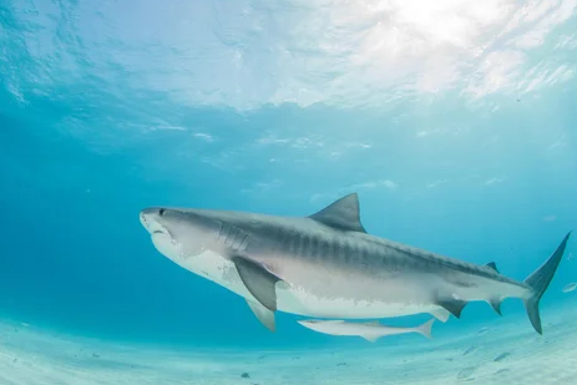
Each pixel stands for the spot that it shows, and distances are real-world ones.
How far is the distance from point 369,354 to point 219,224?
1984cm

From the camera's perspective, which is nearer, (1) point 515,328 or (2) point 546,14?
(2) point 546,14

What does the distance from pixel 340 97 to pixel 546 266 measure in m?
18.9

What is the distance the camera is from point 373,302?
3216mm

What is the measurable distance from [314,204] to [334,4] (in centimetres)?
2802

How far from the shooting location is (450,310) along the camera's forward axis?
3.44 meters

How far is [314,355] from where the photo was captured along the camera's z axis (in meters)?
23.4

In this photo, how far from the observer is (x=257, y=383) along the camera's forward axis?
11.0 metres

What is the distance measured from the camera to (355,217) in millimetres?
3652

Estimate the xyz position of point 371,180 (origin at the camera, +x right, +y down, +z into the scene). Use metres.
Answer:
(8.03, -1.23, 37.47)

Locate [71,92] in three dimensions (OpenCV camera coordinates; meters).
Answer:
(-12.63, -5.82, 22.47)

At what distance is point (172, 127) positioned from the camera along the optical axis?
2559 cm

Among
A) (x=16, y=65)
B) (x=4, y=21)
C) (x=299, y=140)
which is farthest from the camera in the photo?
(x=299, y=140)

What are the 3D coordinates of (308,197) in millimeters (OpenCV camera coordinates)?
(2042, 471, 39978)

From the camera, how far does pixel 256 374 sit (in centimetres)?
1341

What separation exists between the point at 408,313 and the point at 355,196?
1113 millimetres

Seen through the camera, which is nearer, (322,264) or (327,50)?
(322,264)

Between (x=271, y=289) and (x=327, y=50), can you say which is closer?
(x=271, y=289)

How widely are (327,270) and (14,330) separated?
21765 mm

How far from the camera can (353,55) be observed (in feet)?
61.0

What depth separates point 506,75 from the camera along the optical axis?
22.1 m

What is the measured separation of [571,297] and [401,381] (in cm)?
5074

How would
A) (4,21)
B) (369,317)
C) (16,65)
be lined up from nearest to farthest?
(369,317), (4,21), (16,65)
